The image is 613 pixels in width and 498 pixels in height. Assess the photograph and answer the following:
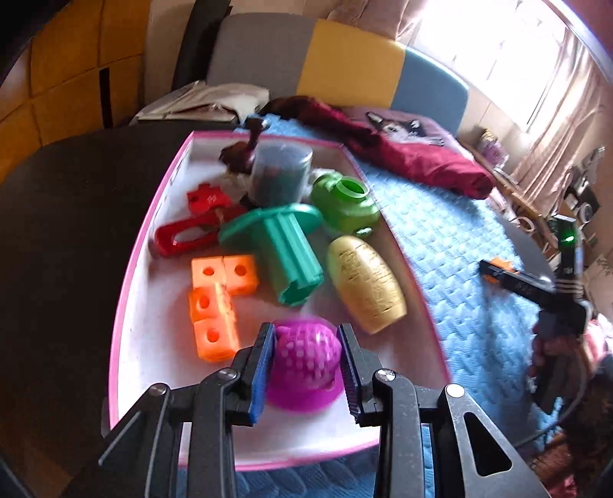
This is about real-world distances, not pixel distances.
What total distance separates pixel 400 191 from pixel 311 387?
294 mm

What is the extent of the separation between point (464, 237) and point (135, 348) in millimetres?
388

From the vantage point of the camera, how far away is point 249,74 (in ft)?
2.145

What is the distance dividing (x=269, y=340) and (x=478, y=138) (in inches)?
66.67

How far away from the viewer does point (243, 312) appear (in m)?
0.144

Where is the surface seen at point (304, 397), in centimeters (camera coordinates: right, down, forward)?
(0.0, 6.3, 10.2)

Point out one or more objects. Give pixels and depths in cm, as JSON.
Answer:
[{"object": "pink-rimmed white tray", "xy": [126, 291], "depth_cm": 10.3}, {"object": "bumpy purple plastic dome toy", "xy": [306, 364], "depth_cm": 9.5}]

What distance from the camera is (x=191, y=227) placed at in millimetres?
147

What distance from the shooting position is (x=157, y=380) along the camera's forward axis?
10.4 cm

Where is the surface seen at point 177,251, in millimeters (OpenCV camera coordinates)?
(-86, -11, 143)

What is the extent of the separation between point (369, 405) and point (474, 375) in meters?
0.164

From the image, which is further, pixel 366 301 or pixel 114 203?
pixel 114 203

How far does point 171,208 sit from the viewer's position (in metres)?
0.176

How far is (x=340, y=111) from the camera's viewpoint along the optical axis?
0.736m

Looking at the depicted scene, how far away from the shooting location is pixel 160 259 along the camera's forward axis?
0.148m

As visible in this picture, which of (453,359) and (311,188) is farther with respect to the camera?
(311,188)

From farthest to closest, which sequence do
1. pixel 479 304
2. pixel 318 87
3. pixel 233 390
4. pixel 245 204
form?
1. pixel 318 87
2. pixel 479 304
3. pixel 245 204
4. pixel 233 390

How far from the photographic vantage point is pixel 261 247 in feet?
0.483
